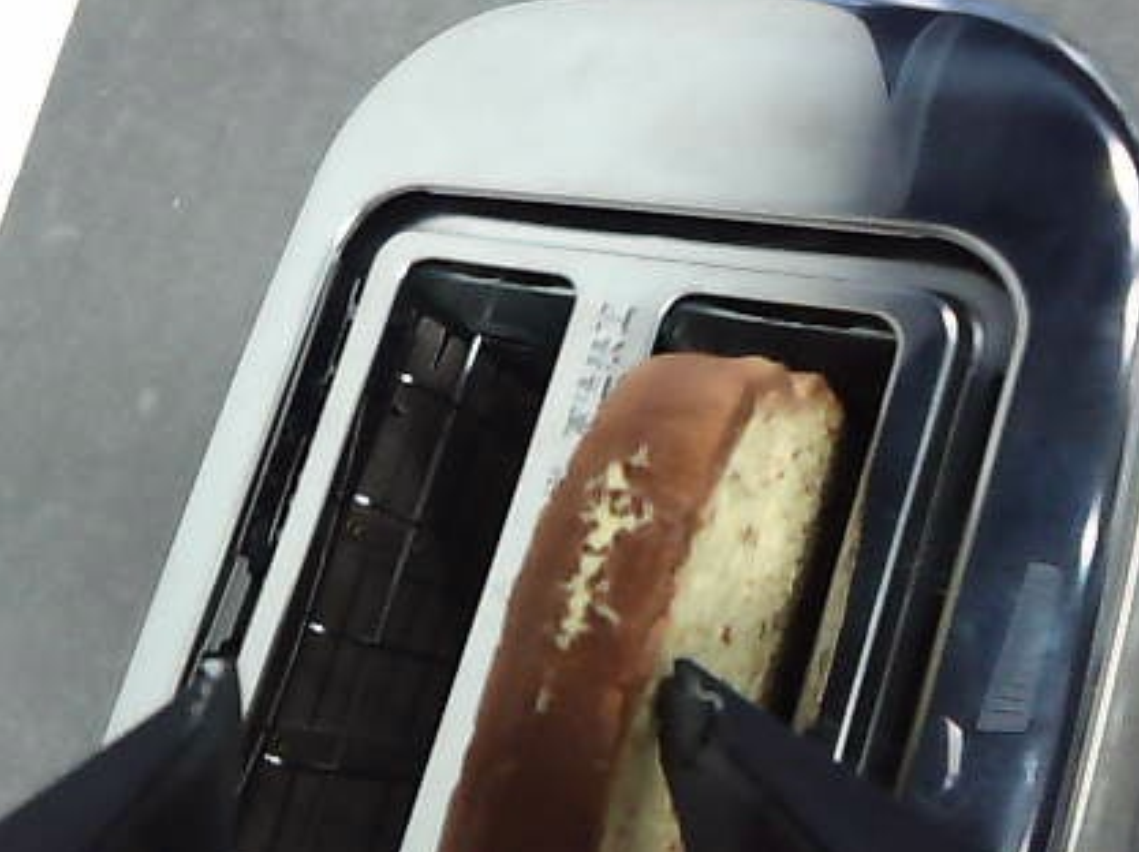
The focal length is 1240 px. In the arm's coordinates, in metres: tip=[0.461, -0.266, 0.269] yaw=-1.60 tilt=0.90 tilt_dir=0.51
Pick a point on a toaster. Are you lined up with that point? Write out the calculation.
Toaster: pixel (981, 126)
Going straight down, the gripper lands at: (576, 777)
Gap right in the image ≈ 0.049 m
Gap up in the image ≈ 0.093 m
Image right, in the arm's axes = (cos(yaw), sin(yaw)) = (cos(-1.60), sin(-1.60)) = (-0.029, -1.000)
Image up, in the arm's axes = (-sin(yaw), cos(yaw)) = (1.000, -0.029)
Move = gap right × image right + gap up × image up = 0.049 × (-0.029, -1.000) + 0.093 × (1.000, -0.029) = (0.092, -0.052) m
Goal = tip + move = (0.461, -0.266) + (0.092, -0.052) = (0.553, -0.318) m
Length of the move = √(0.092² + (-0.052)²) = 0.106 m
Lined up (within 0.02 m)? 0.106 ≥ 0.02, so no
